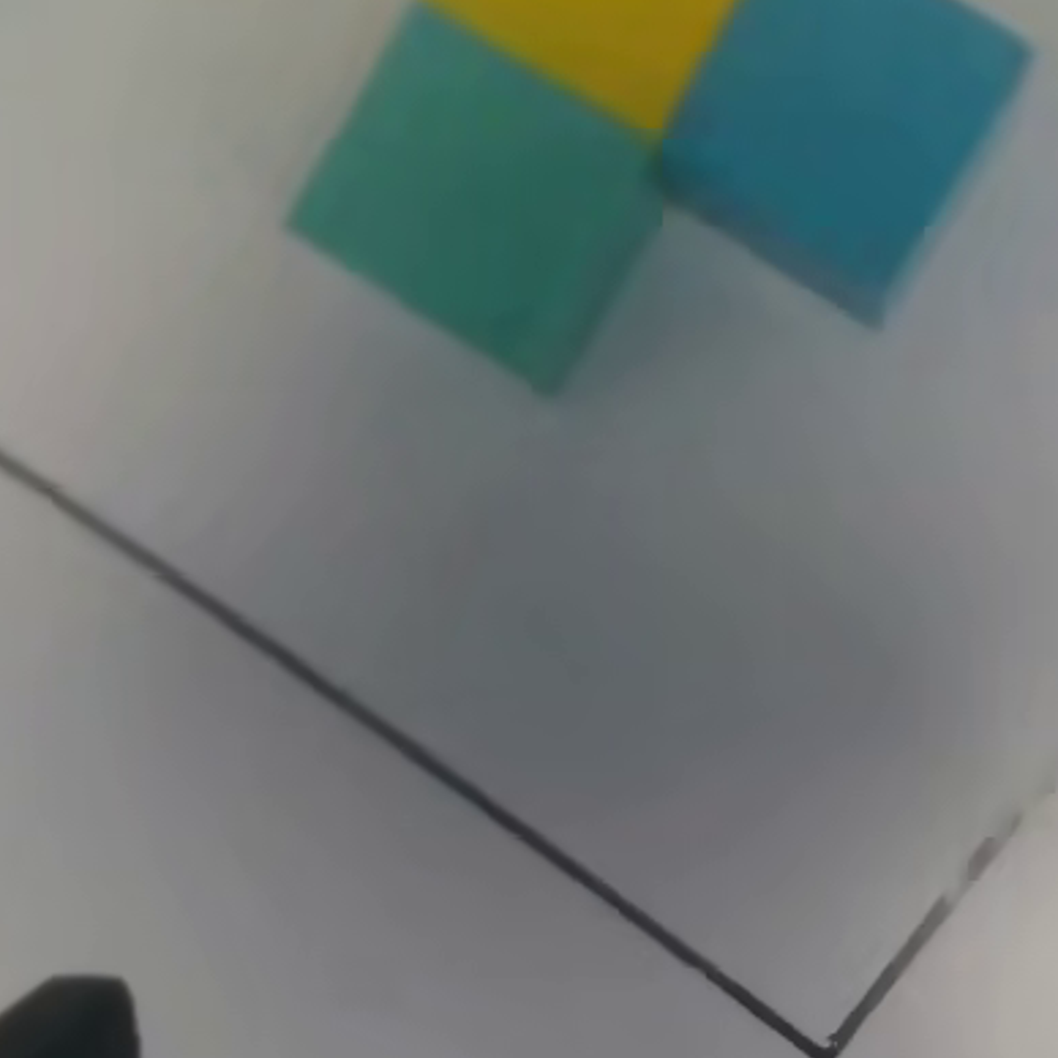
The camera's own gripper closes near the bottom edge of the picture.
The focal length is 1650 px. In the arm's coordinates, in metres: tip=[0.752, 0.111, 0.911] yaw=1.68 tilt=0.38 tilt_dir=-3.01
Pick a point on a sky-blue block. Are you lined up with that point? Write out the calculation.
Sky-blue block: at (841, 113)
Going straight down, the gripper lands at: (704, 780)
Gap right in the image ≈ 0.020 m
Gap up in the image ≈ 0.099 m
Image right, in the arm's axes = (cos(yaw), sin(yaw)) = (cos(1.68), sin(1.68)) = (-0.109, 0.994)
Image up, in the arm's axes = (-sin(yaw), cos(yaw)) = (-0.994, -0.109)
Move = gap right × image right + gap up × image up = 0.020 × (-0.109, 0.994) + 0.099 × (-0.994, -0.109) = (-0.101, 0.009) m
Target = tip + move = (0.752, 0.111) + (-0.101, 0.009) = (0.651, 0.120) m
Distance to move = √((-0.101)² + 0.009²) = 0.101 m
Lined up (within 0.02 m)? 0.101 ≥ 0.02, so no
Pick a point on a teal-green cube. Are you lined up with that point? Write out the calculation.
Teal-green cube: at (478, 189)
Going straight down, the gripper lands at: (704, 780)
Gap right in the image ≈ -0.031 m
Gap up in the image ≈ 0.090 m
Image right, in the arm's axes = (cos(yaw), sin(yaw)) = (cos(1.68), sin(1.68)) = (-0.109, 0.994)
Image up, in the arm's axes = (-sin(yaw), cos(yaw)) = (-0.994, -0.109)
Move = gap right × image right + gap up × image up = -0.031 × (-0.109, 0.994) + 0.090 × (-0.994, -0.109) = (-0.086, -0.041) m
Target = tip + move = (0.752, 0.111) + (-0.086, -0.041) = (0.666, 0.070) m
Distance to move = √((-0.086)² + (-0.041)²) = 0.095 m
Lined up (within 0.02 m)? 0.095 ≥ 0.02, so no
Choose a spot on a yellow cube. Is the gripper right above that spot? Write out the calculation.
Yellow cube: at (623, 34)
Going straight down, the gripper lands at: (704, 780)
Gap right in the image ≈ -0.011 m
Gap up in the image ≈ 0.111 m
Image right, in the arm's axes = (cos(yaw), sin(yaw)) = (cos(1.68), sin(1.68)) = (-0.109, 0.994)
Image up, in the arm's axes = (-sin(yaw), cos(yaw)) = (-0.994, -0.109)
Move = gap right × image right + gap up × image up = -0.011 × (-0.109, 0.994) + 0.111 × (-0.994, -0.109) = (-0.109, -0.023) m
Target = tip + move = (0.752, 0.111) + (-0.109, -0.023) = (0.643, 0.088) m
Distance to move = √((-0.109)² + (-0.023)²) = 0.111 m
Lined up (within 0.02 m)? 0.111 ≥ 0.02, so no
